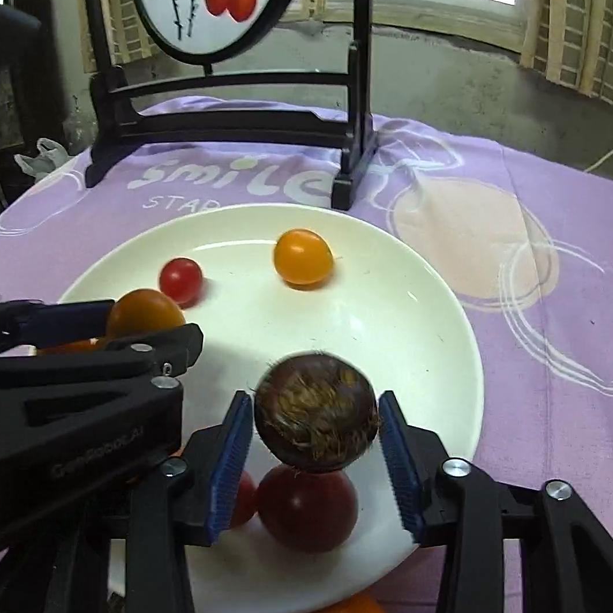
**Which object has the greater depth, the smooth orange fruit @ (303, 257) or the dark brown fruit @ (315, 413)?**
The smooth orange fruit.

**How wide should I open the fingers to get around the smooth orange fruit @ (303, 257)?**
37 millimetres.

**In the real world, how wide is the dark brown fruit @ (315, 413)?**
38 millimetres.

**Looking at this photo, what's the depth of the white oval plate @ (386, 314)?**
211 millimetres.

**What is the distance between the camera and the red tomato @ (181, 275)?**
211 millimetres.

